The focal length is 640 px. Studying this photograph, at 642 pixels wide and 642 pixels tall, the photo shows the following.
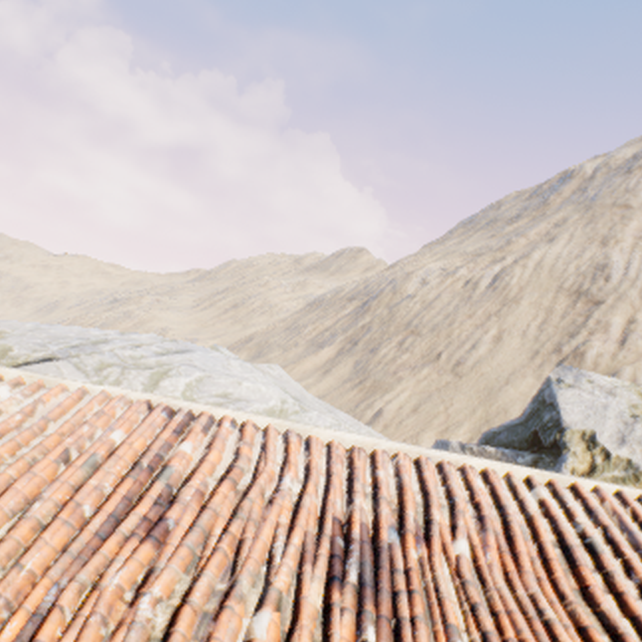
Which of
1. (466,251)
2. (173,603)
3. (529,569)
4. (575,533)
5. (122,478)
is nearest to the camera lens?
(173,603)

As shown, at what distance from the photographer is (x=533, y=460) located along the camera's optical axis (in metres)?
14.8

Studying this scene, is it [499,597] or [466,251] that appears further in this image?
[466,251]

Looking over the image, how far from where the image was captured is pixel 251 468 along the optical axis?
15.4 feet

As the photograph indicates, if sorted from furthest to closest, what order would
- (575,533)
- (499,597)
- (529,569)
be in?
(575,533) → (529,569) → (499,597)

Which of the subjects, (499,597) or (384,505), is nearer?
(499,597)

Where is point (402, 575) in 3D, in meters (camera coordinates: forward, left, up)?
(3.65, -0.46, -1.43)

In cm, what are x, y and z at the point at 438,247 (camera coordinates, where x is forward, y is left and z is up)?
(7961, -1471, 929)

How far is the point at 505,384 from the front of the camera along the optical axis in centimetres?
3868

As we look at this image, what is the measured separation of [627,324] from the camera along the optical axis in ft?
131

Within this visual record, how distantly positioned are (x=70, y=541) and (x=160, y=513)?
552mm

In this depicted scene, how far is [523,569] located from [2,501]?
307 cm

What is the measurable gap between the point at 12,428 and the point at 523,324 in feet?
143

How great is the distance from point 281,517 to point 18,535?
149cm

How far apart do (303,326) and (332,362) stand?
1388 cm

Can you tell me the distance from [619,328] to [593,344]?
3.04 metres

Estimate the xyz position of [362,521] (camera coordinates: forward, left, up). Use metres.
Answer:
(4.16, -0.27, -1.29)

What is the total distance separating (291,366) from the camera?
5311cm

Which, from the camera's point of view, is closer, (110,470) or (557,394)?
(110,470)

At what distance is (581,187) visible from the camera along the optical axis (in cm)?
7134

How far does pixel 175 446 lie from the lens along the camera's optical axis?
481 cm

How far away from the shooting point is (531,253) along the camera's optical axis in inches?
2135

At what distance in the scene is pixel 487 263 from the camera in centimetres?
5800
